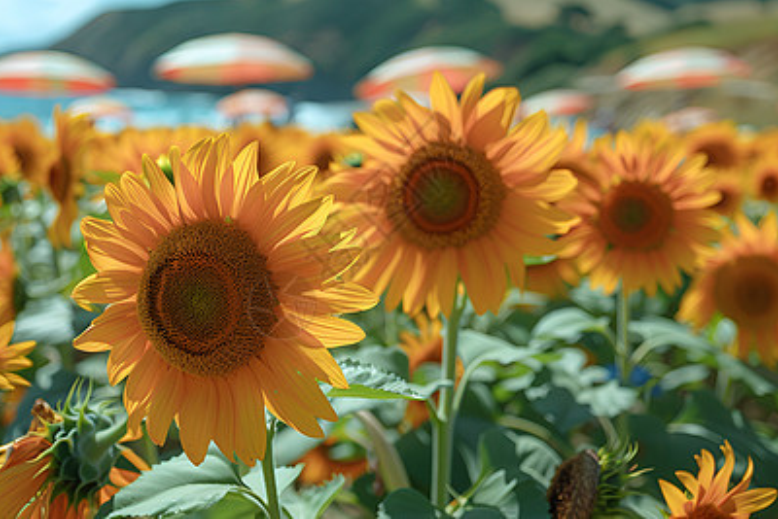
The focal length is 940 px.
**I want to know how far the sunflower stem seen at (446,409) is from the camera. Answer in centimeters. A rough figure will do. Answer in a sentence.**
The sunflower stem seen at (446,409) has a depth from the camera of 74 centimeters.

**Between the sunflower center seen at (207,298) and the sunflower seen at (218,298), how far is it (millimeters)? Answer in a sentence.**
Taking depth into account, the sunflower seen at (218,298) and the sunflower center seen at (207,298) are 7 millimeters apart.

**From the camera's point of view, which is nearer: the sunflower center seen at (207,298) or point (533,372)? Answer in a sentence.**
Comparing the sunflower center seen at (207,298) and point (533,372), the smaller distance from the camera belongs to the sunflower center seen at (207,298).

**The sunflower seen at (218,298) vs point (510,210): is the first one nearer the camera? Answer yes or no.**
yes

